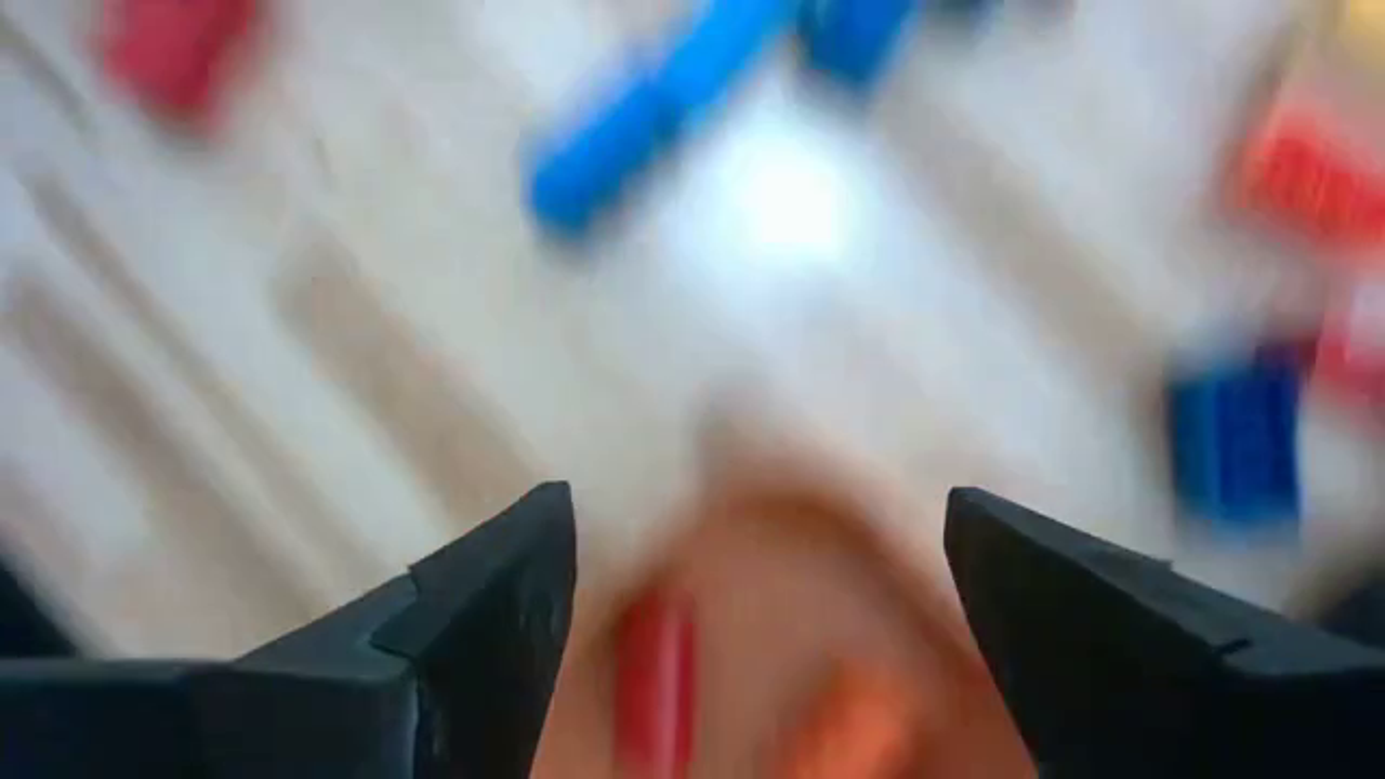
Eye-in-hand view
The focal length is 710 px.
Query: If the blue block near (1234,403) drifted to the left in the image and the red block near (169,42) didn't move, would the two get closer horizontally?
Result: yes
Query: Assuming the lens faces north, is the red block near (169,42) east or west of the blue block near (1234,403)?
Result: west
